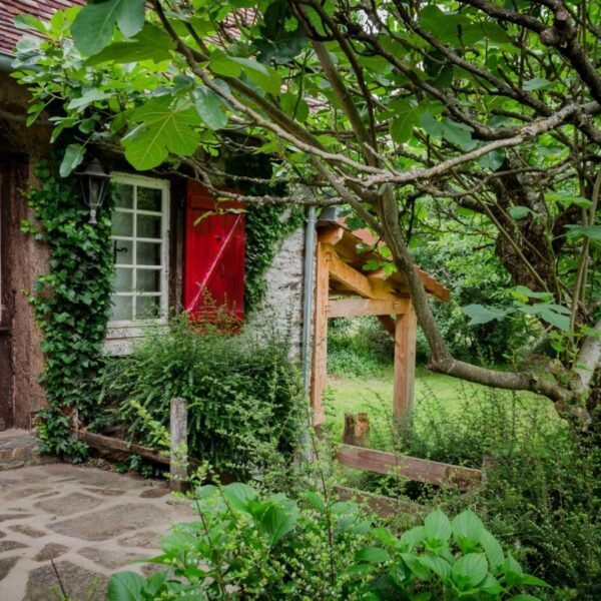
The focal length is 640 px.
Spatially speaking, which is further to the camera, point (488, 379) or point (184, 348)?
point (184, 348)

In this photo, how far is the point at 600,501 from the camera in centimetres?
253

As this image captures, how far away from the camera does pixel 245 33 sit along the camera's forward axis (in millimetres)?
1862

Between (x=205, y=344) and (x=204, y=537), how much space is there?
3437 millimetres

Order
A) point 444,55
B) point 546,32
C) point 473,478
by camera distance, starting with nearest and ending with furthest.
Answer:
point 546,32 → point 444,55 → point 473,478

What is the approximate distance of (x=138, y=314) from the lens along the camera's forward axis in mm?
6250

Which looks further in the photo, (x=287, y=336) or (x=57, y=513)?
(x=287, y=336)

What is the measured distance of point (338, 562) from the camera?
198cm

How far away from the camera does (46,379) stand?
215 inches

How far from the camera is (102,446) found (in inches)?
215

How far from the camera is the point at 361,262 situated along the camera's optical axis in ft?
28.7

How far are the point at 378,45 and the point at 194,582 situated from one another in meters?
1.67

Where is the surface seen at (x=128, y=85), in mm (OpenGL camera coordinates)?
(-572, 715, -2141)

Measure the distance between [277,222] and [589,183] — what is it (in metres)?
5.28

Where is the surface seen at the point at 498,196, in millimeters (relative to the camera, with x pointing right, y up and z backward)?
(856, 449, -2783)

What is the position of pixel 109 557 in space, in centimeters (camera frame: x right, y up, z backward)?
(-105, -142, -355)

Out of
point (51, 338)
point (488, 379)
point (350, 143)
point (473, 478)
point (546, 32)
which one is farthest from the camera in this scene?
point (51, 338)

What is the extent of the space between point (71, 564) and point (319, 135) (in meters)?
2.61

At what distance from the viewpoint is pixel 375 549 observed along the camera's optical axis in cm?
210

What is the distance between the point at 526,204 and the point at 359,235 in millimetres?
5472

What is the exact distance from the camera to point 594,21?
285 centimetres

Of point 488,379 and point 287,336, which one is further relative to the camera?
point 287,336

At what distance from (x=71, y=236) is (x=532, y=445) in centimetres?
393
